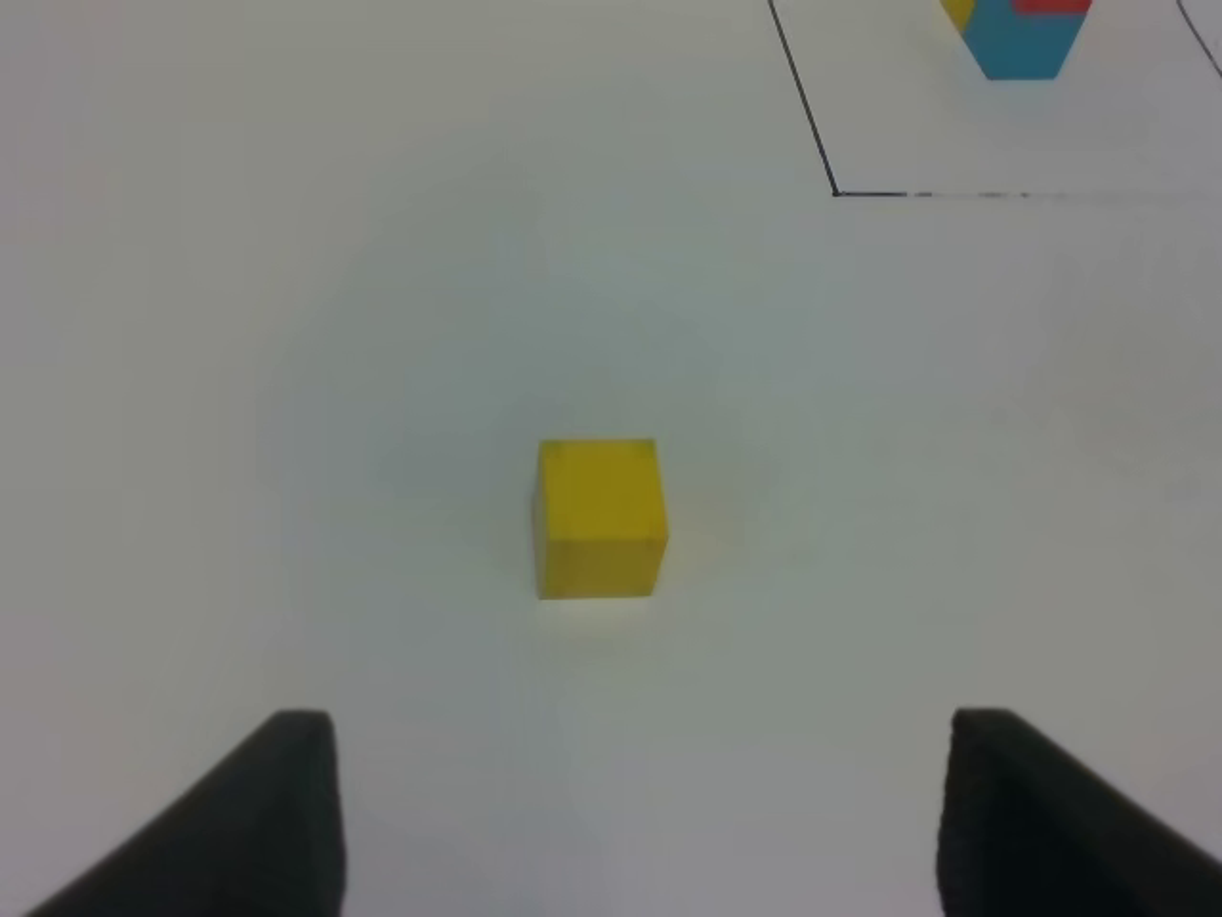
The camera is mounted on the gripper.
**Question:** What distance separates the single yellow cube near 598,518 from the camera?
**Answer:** 0.365 meters.

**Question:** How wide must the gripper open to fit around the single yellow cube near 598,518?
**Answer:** 0.039 meters.

